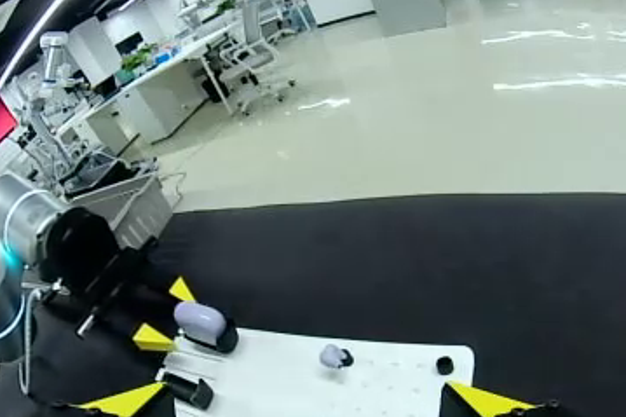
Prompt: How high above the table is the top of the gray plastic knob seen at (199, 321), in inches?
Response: 2

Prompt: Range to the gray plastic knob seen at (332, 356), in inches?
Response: 11

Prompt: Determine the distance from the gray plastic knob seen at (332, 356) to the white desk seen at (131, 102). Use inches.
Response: 162

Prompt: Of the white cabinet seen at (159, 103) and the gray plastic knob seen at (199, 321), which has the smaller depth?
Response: gray plastic knob

